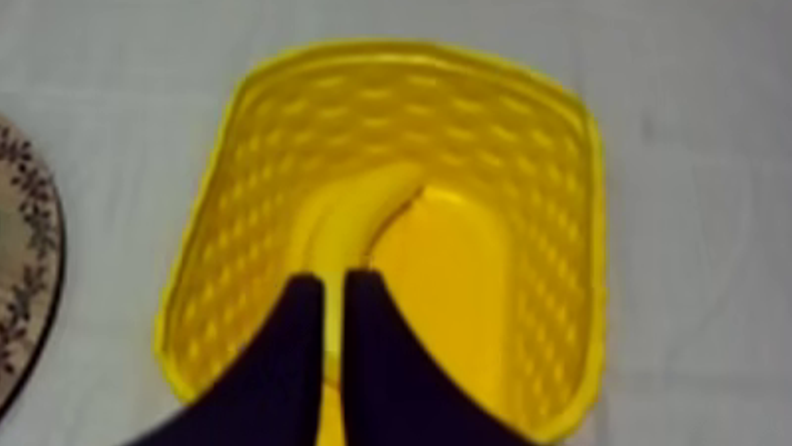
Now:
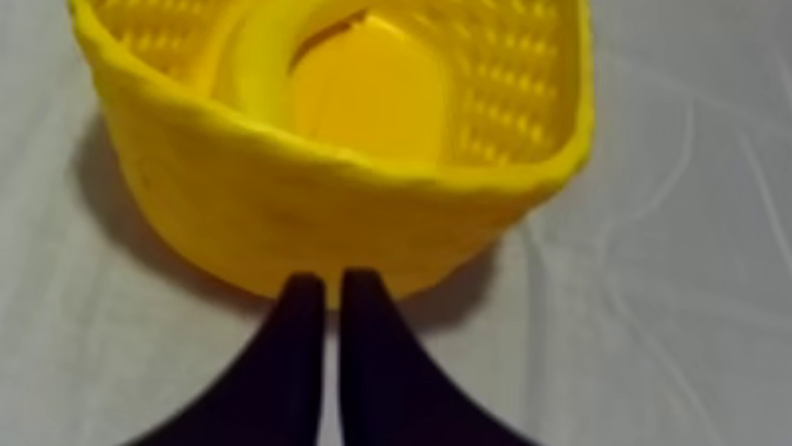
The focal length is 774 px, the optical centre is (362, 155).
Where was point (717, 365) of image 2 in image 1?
out of view
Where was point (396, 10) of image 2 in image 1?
[451, 177]
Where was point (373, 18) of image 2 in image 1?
[430, 190]
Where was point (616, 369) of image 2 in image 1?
out of view
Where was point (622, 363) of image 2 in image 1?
out of view
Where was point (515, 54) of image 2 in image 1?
[557, 227]
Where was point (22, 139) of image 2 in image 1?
[152, 391]
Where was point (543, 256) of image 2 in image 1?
[606, 396]
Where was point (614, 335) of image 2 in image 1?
out of view
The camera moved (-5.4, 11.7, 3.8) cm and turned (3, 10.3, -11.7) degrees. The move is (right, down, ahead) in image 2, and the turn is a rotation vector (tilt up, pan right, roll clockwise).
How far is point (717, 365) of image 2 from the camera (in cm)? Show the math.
In image 1: out of view, so can't triangulate
Depth ≈ 33.7 cm
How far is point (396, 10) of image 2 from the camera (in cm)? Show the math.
In image 1: (451, 177)
Lens distortion: small
With the camera's turn undone = (451, 177) rotated by (-3, -10.3, 11.7) degrees = (302, 221)
Disparity in y = 221 - 10 = 211 px
Pixels from centre = 221 - 155 = 66 px
Depth = (focal length * move down - pixels from centre * move ahead) / disparity = (774 * 11.7 - 66 * 3.8) / 211 = (9055.8 - 250.8) / 211 = 8805 / 211 = 41.7 cm
